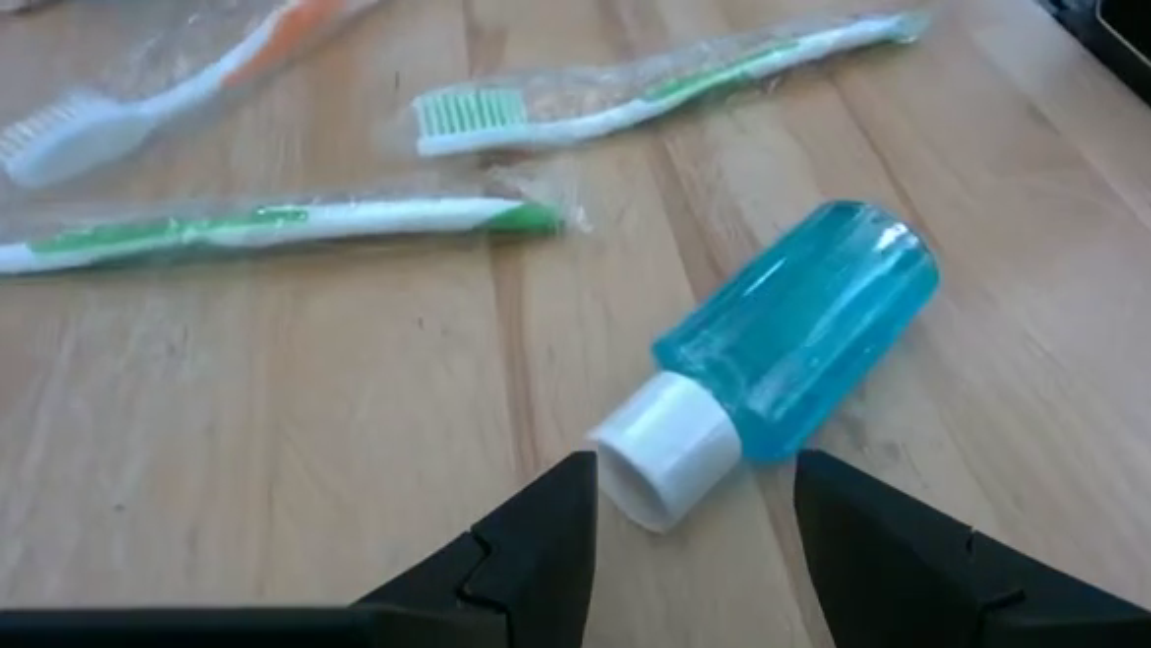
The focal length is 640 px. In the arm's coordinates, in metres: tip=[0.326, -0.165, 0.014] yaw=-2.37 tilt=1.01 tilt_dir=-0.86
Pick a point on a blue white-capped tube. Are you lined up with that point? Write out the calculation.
Blue white-capped tube: pixel (787, 365)
Where the gripper would land if it went straight down: (693, 472)
Offset right in the picture ≈ 0.020 m
Offset up in the picture ≈ 0.024 m
Picture right, in the arm's axes = (cos(yaw), sin(yaw)) = (cos(-2.37), sin(-2.37)) = (-0.717, -0.697)
Picture up, in the arm's axes = (-sin(yaw), cos(yaw)) = (0.697, -0.717)
Move = offset right × picture right + offset up × picture up = 0.020 × (-0.717, -0.697) + 0.024 × (0.697, -0.717) = (0.002, -0.031) m
New position = tip + move = (0.326, -0.165) + (0.002, -0.031) = (0.328, -0.196) m
Distance to move = √(0.002² + (-0.031)²) = 0.031 m
Lined up (within 0.02 m)? 0.031 ≥ 0.02, so no
